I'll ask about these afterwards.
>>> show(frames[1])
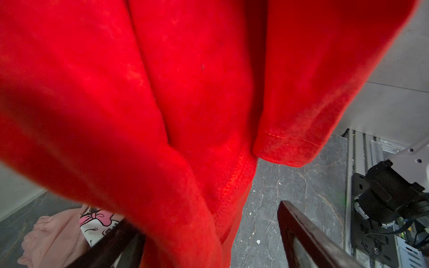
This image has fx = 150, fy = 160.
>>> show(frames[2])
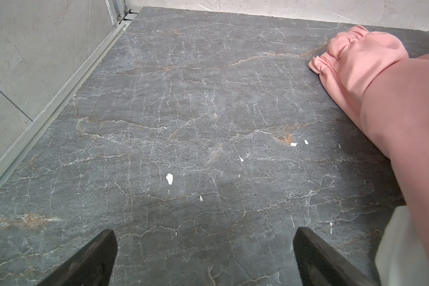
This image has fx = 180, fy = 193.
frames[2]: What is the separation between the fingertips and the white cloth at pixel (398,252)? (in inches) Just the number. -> 5.3
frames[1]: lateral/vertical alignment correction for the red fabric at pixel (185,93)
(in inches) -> left by 0.5, then up by 2.8
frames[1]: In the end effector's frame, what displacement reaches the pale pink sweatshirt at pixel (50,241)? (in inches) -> left by 13.4, then down by 9.9, then forward by 4.8
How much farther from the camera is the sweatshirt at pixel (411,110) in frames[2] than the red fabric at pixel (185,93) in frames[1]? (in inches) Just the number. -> 2.4
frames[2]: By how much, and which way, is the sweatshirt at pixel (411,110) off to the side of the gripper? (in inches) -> right by 5.8
